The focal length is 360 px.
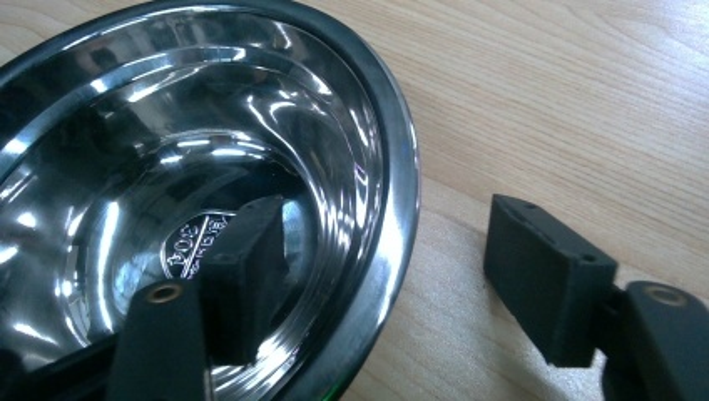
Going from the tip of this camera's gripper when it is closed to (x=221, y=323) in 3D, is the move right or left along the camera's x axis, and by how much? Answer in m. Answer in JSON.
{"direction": "left", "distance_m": 0.034}

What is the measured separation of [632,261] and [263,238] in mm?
101

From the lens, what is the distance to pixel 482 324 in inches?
3.87

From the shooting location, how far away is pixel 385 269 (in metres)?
0.068

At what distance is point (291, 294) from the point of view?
0.307ft

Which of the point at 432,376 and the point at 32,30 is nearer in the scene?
the point at 432,376

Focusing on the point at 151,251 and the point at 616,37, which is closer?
the point at 151,251

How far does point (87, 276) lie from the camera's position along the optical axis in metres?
0.098

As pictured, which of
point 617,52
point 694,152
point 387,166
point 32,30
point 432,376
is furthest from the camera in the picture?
point 32,30

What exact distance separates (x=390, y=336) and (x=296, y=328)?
27 mm

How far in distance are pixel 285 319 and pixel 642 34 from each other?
6.68 inches

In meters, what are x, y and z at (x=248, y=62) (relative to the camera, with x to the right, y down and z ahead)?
(-0.030, -0.039, 0.103)

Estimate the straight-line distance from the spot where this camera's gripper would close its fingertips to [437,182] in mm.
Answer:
25

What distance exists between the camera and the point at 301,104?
98 mm

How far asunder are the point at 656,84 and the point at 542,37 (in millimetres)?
44

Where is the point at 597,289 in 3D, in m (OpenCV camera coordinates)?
(0.043, 0.016, 0.064)

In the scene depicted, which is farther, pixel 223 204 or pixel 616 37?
pixel 616 37

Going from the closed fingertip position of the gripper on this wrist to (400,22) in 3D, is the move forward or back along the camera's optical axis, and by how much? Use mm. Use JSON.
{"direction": "forward", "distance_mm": 53}

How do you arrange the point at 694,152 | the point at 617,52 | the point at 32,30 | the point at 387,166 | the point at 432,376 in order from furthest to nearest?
the point at 32,30
the point at 617,52
the point at 694,152
the point at 432,376
the point at 387,166

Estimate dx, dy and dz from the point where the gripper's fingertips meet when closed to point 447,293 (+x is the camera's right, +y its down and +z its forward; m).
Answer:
(0.018, 0.020, -0.009)

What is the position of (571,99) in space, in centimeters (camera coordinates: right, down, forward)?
(7.9, -3.7, 13.1)

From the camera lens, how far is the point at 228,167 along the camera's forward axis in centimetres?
11.3

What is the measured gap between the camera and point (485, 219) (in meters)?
0.113

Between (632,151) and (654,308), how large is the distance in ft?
0.264

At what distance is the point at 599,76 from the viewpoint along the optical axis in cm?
13.5

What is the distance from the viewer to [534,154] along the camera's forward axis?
0.122m
